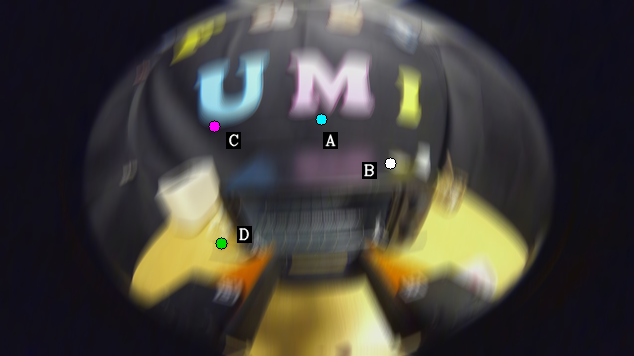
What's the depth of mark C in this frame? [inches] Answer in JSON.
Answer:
{"result_in": 21.5}
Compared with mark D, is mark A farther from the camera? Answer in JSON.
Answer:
{"result": true}
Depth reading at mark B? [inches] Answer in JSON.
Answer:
{"result_in": 10.7}
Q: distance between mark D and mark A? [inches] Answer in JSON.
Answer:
{"result_in": 24.1}
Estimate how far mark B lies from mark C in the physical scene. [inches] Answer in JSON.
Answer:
{"result_in": 27.3}
